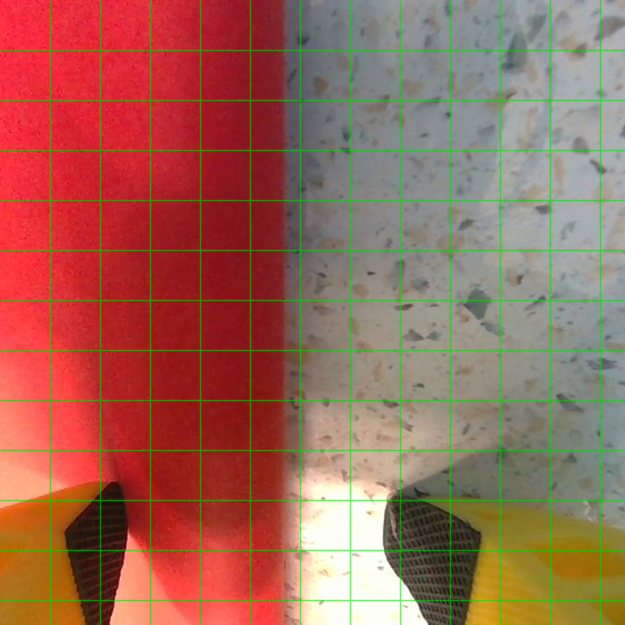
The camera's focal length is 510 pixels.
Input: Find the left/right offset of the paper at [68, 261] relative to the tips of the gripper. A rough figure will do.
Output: The left/right displacement of the paper at [68, 261] relative to the tool tip is 3 centimeters to the left.
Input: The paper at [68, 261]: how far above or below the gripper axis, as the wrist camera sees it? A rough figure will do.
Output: In the wrist camera image, the vertical offset of the paper at [68, 261] from the gripper's pointing line is 5 centimeters up.
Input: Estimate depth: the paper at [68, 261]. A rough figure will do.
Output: Seen from the camera, the paper at [68, 261] lies at a depth of 8 centimeters.
